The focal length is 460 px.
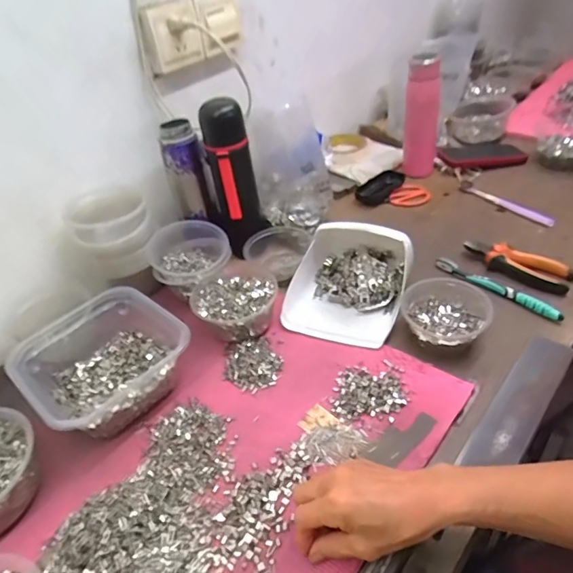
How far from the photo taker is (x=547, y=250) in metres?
0.735

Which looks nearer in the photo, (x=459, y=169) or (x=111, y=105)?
(x=111, y=105)

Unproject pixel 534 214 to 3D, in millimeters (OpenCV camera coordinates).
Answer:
(411, -119, 757)

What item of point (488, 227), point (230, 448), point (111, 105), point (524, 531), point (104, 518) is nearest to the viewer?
point (524, 531)

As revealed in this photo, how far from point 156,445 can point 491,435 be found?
35.8 centimetres

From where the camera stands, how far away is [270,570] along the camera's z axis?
39.8 cm

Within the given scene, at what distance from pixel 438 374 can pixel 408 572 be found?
21.1cm

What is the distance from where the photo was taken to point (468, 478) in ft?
1.207

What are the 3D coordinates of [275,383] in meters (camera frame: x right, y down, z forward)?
(-0.014, 0.118, 0.553)

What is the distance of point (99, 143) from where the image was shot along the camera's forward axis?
0.682 metres

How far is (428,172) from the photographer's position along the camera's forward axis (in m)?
0.911

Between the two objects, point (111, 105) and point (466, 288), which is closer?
point (466, 288)

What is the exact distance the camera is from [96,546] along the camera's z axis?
0.418m

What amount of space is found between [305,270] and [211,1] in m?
0.453

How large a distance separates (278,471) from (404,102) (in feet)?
2.453

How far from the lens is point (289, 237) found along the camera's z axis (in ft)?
2.462

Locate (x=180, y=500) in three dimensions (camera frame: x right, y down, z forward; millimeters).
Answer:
(-104, 211, 451)

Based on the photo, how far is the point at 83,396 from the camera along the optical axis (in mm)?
561

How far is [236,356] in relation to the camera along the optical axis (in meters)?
0.580

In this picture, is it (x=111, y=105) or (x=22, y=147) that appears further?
(x=111, y=105)

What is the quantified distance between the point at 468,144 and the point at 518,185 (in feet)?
0.608

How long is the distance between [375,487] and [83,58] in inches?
25.62

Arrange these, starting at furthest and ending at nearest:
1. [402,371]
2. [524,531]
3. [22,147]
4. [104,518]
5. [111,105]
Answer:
[111,105]
[22,147]
[402,371]
[104,518]
[524,531]
